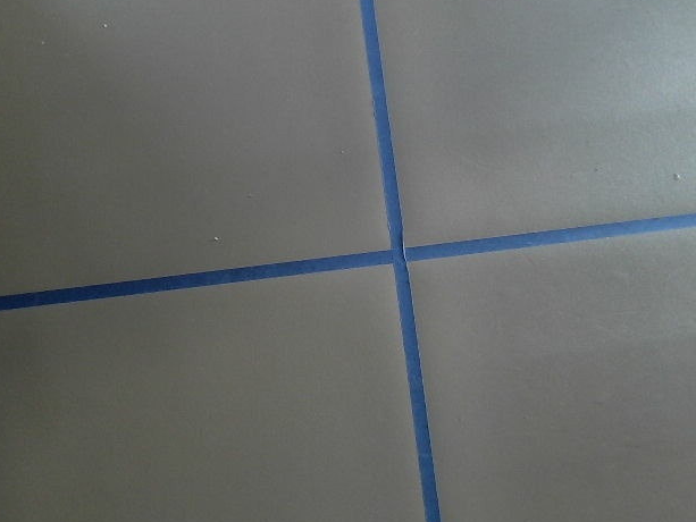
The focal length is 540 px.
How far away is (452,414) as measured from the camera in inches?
14.48

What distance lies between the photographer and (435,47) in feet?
1.274

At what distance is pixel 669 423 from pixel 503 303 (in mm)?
143

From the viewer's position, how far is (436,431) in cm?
36.6

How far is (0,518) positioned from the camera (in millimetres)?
361

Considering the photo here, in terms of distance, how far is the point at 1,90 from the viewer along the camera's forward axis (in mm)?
385

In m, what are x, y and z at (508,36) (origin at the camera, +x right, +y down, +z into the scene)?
(0.116, -0.162, 0.389)

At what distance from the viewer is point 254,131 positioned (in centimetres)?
38.3

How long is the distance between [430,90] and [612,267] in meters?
0.180

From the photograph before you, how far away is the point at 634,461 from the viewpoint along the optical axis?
1.202ft

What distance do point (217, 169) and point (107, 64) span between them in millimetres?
111

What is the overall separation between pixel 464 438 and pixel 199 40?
0.339 m

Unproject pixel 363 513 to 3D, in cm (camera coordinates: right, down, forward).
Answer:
(1.1, 17.2, 36.0)

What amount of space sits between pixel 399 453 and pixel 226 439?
0.119 metres

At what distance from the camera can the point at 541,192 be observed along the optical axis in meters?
0.381

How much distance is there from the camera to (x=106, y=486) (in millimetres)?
362

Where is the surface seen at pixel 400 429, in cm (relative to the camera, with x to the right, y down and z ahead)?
(3.6, 11.6, 36.6)

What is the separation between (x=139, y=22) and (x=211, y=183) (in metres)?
0.129
